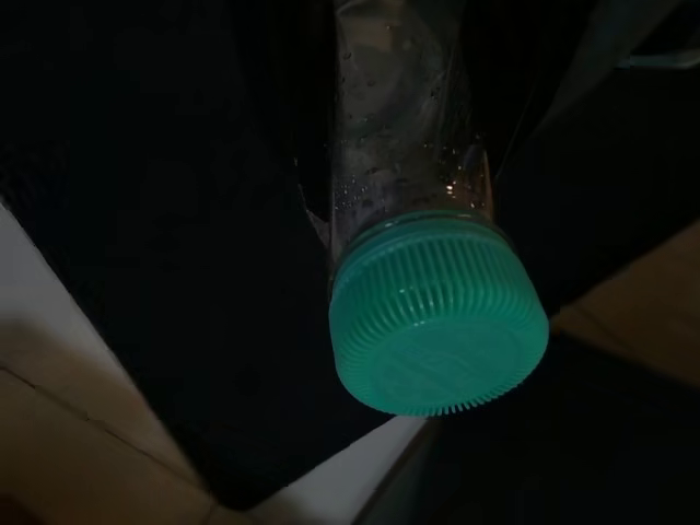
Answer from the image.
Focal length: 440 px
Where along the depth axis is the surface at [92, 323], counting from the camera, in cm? Somewhere near 55.2 cm.
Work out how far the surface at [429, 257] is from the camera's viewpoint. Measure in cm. It's about 6.3 cm away.
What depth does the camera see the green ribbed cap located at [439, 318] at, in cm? That's 6.2 cm.
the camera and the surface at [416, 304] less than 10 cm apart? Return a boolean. true
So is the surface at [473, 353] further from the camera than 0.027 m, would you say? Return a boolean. true
